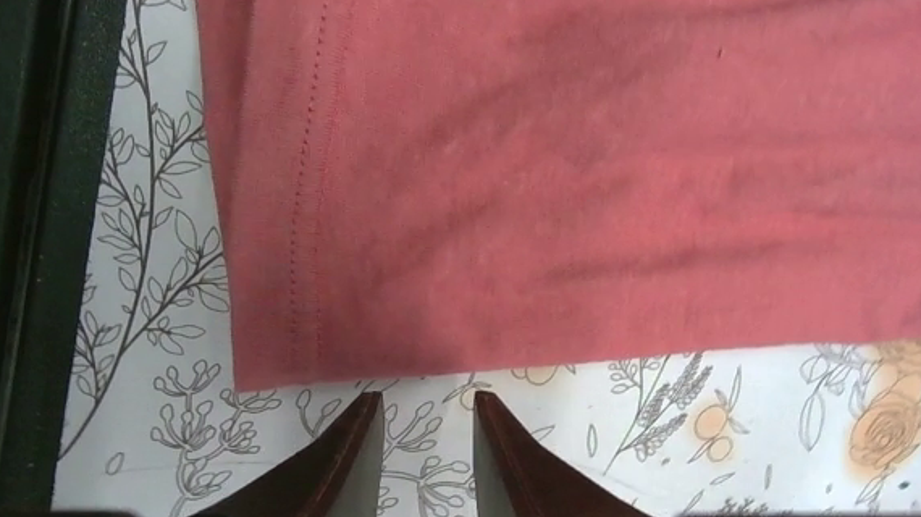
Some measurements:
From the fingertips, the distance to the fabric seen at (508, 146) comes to 0.06 m.
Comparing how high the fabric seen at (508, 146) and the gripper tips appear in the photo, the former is higher.
